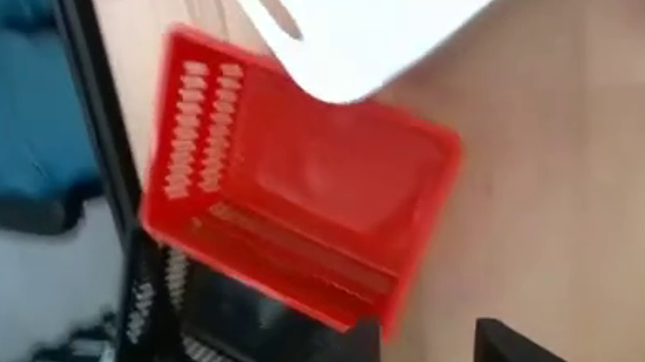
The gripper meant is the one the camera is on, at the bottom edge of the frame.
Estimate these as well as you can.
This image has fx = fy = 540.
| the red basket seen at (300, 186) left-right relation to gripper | left |
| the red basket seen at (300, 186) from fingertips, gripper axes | left: 61 millimeters / down: 21 millimeters / forward: 224 millimeters |
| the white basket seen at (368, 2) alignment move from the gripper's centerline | left: 18 millimeters / up: 79 millimeters |
